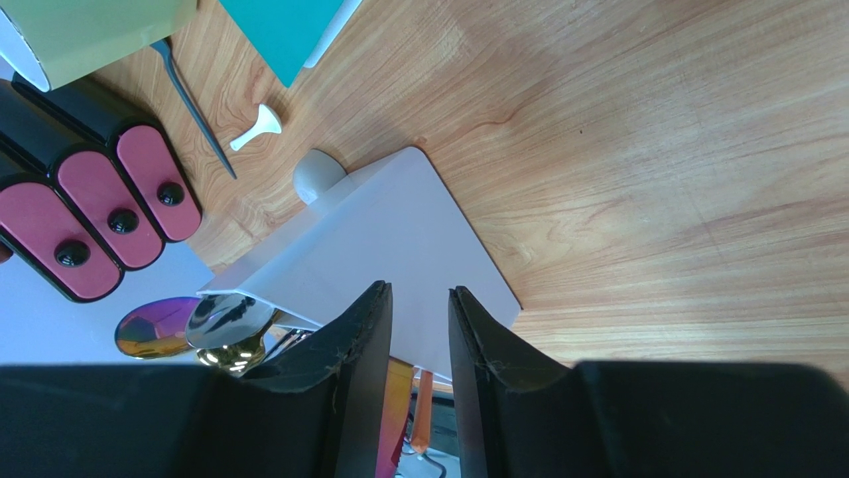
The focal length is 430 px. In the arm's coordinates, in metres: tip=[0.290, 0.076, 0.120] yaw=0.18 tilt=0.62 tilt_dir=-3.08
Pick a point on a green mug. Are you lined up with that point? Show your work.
Green mug: at (66, 37)
Where the gripper would land if lowered vertically: (545, 141)
Offset right in the picture ≈ -0.240 m
Offset up in the picture ≈ 0.032 m
Picture right, in the arm's axes = (cos(yaw), sin(yaw)) = (cos(0.18), sin(0.18)) = (0.984, 0.179)
Picture up, in the arm's axes = (-sin(yaw), cos(yaw)) = (-0.179, 0.984)
Move = offset right * picture right + offset up * picture up = -0.240 * (0.984, 0.179) + 0.032 * (-0.179, 0.984) = (-0.242, -0.011) m
New position = tip + move = (0.290, 0.076) + (-0.242, -0.011) = (0.048, 0.065) m
Length of the move = sqrt((-0.242)^2 + (-0.011)^2) = 0.242 m
Lined up (within 0.02 m)? 0.242 >= 0.02, so no
